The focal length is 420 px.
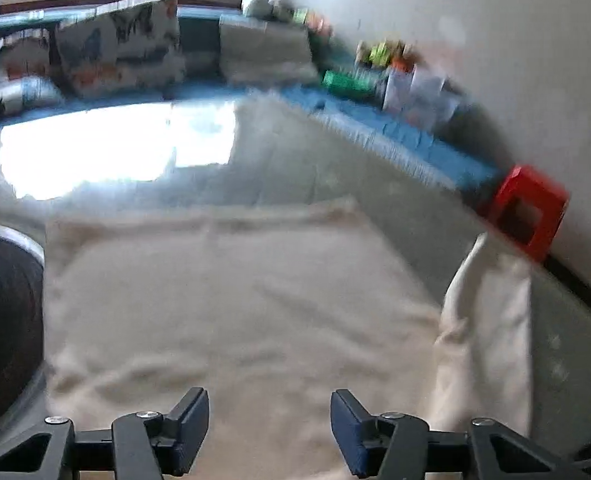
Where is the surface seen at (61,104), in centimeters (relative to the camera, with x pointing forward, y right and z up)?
(140.6, -91.0, 57.4)

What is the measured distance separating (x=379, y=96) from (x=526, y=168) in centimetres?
88.5

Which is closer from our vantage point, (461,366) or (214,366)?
(214,366)

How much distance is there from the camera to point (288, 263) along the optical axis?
1.061 ft

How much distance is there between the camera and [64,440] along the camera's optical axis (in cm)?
7.4

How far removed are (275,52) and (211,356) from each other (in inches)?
87.62

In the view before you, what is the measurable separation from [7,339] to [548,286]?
0.523 m

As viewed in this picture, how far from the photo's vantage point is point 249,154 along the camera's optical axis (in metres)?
0.494

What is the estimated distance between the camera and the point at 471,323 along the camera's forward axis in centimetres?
32.3

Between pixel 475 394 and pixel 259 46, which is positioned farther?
pixel 259 46

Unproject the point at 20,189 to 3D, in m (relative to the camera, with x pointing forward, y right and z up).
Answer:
(0.335, -0.262, 0.058)

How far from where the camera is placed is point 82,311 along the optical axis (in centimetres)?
23.2

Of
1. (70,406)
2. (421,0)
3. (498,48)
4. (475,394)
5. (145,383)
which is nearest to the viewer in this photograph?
(70,406)

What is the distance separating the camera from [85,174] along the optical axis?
1.244ft

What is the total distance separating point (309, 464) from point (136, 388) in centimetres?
9.9

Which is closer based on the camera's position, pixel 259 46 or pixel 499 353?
pixel 499 353

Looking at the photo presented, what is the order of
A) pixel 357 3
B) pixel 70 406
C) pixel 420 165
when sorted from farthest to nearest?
pixel 357 3 → pixel 420 165 → pixel 70 406

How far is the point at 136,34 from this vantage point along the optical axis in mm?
1649

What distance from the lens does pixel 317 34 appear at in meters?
2.398

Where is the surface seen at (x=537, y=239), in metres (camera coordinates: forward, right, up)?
(1.557, 1.031, 0.037)

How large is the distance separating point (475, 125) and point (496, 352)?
6.540 ft

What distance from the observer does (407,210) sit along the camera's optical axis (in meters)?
0.469

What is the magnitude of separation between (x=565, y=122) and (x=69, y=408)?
82.77 inches
